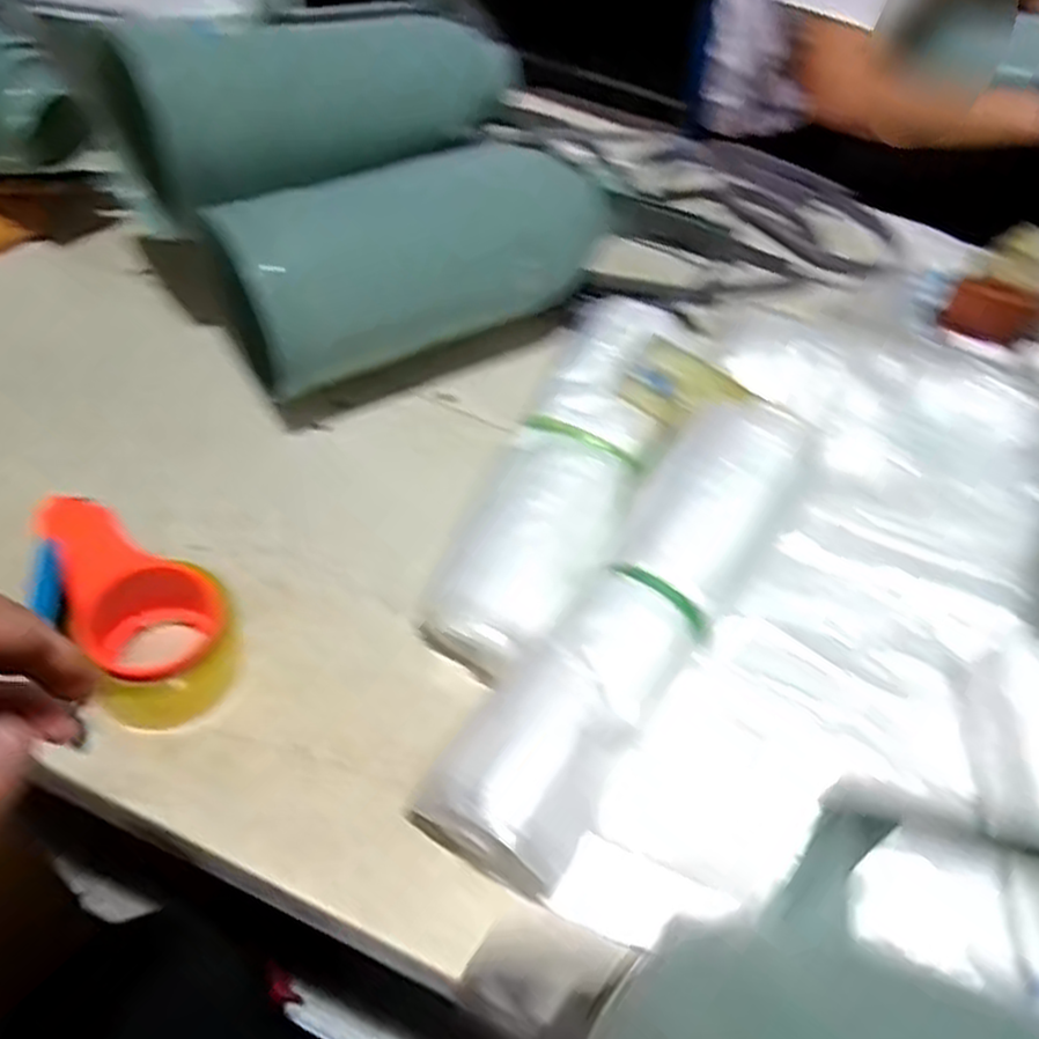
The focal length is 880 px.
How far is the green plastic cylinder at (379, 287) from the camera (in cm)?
74.6
